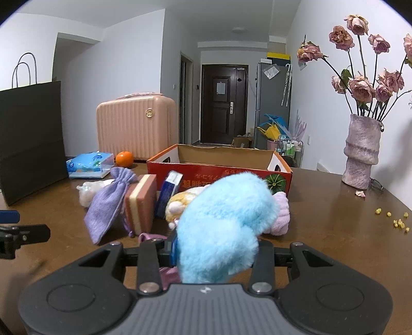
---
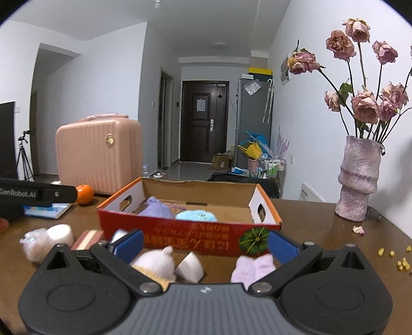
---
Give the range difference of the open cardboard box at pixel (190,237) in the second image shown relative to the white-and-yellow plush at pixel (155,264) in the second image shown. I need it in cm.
approx. 8.8 cm
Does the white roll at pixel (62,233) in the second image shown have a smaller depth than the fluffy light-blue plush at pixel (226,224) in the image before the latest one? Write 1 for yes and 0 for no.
0
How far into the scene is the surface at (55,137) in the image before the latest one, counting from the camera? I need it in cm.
approx. 45.0 cm
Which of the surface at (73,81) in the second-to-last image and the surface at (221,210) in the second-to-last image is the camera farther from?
the surface at (73,81) in the second-to-last image
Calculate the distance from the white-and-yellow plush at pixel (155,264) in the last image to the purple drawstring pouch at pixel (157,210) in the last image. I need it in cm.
approx. 17.8 cm
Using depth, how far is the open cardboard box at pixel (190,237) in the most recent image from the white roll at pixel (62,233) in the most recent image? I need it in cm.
approx. 24.9 cm
